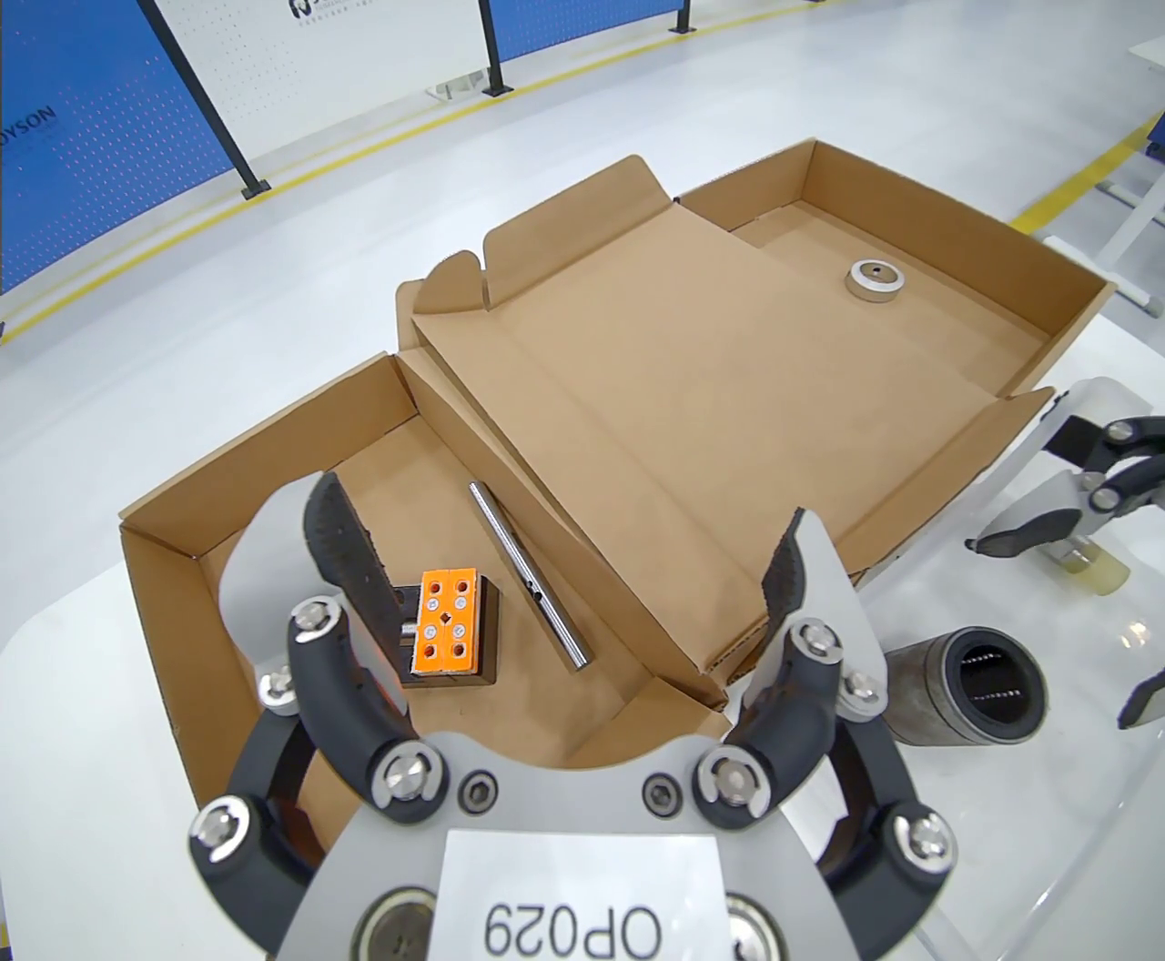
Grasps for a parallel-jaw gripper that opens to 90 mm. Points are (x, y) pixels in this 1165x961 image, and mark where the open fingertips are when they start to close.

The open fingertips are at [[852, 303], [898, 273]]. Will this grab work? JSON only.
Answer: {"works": true}

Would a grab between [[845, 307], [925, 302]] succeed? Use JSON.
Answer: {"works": false, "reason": "slips"}

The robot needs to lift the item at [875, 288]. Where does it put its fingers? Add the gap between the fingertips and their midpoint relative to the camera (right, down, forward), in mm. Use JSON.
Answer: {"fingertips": [[836, 273], [908, 298]], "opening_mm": 71, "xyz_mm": [299, -198, 411]}

